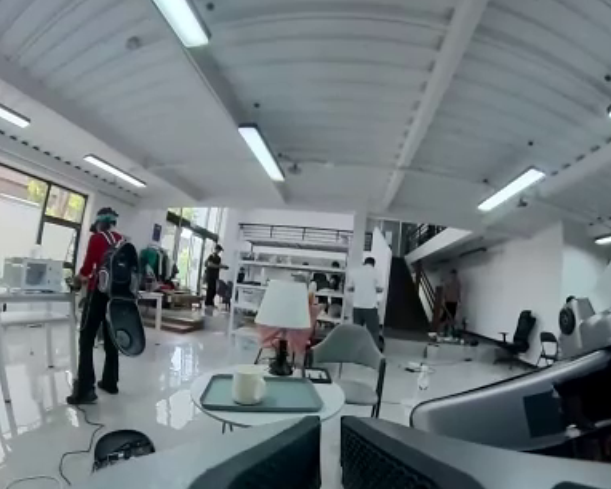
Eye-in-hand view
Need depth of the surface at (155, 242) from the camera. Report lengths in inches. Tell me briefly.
The range from the camera to the surface at (155, 242) is 207.7 inches.
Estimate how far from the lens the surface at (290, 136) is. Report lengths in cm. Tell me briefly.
The estimated depth of the surface at (290, 136) from the camera is 307.3 centimetres.
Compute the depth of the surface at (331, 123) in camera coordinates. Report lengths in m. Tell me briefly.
The distance between the lens and the surface at (331, 123) is 2.731 metres.
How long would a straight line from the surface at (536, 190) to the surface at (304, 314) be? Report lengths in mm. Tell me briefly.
The Euclidean distance from the surface at (536, 190) to the surface at (304, 314) measures 3963 millimetres.
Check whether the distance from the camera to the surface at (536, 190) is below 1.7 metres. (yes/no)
No
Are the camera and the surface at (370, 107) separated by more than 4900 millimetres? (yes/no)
No
